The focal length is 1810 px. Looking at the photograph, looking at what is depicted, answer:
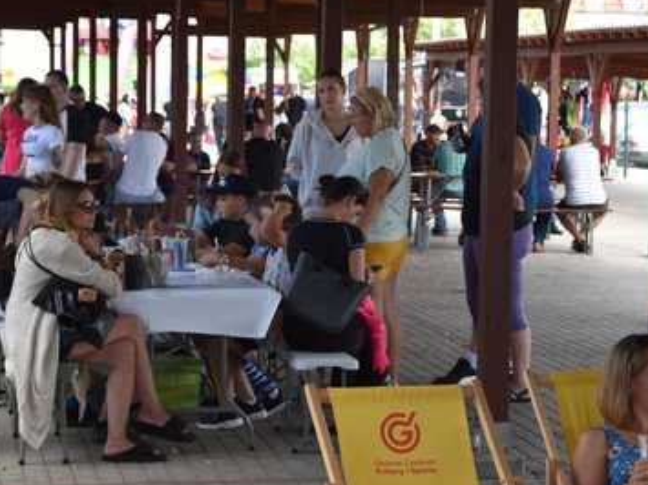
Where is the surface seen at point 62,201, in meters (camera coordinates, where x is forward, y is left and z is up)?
(7.53, 1.08, 0.17)

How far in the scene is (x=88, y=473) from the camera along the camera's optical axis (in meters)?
7.56

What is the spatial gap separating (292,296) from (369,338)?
0.44m

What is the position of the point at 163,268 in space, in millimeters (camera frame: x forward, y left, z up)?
(8397, 742, -123)

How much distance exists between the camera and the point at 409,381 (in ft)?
33.1

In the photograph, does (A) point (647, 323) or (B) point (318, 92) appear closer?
(B) point (318, 92)

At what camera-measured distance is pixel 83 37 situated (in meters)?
56.9

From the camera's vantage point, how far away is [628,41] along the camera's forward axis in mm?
28822

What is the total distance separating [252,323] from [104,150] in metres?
9.38

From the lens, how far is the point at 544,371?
1058cm

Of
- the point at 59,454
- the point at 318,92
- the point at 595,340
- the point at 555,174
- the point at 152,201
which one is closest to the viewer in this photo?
the point at 59,454

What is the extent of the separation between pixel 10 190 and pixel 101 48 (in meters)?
45.9

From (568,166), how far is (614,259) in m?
1.08

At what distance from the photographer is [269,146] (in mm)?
15532

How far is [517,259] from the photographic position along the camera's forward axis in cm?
873

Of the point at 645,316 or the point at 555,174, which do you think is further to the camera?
the point at 555,174

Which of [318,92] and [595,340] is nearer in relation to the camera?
[318,92]

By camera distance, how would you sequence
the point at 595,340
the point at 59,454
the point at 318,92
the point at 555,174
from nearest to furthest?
the point at 59,454
the point at 318,92
the point at 595,340
the point at 555,174

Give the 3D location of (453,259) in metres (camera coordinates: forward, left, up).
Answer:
(18.24, -1.31, -0.17)

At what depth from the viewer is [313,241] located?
8.11m

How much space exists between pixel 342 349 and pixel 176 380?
3.12 ft

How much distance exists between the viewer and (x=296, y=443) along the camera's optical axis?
324 inches

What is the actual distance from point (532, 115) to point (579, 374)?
11.9ft
